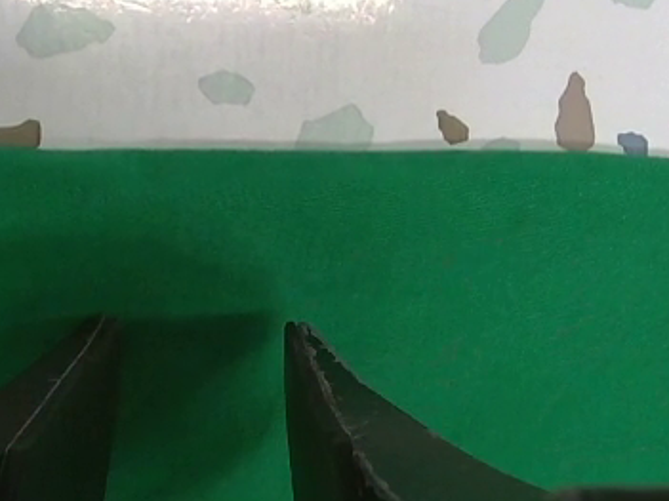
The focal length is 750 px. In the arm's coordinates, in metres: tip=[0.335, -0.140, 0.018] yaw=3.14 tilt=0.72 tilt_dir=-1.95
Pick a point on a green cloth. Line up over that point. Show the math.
Green cloth: at (595, 320)
Where the gripper would land: (196, 331)
Offset right in the image: about 0.105 m
Offset up in the image: about -0.010 m
Image right, in the arm's axes = (cos(yaw), sin(yaw)) = (cos(3.14), sin(3.14)) = (-1.000, 0.002)
Image up, in the arm's axes = (-sin(yaw), cos(yaw)) = (-0.002, -1.000)
Move = offset right * image right + offset up * image up = 0.105 * (-1.000, 0.002) + (-0.010) * (-0.002, -1.000) = (-0.105, 0.010) m
Goal = tip + move = (0.335, -0.140) + (-0.105, 0.010) = (0.230, -0.130) m
Length of the move = sqrt((-0.105)^2 + 0.010^2) = 0.105 m
Lined up already (within 0.02 m)? 0.105 >= 0.02, so no
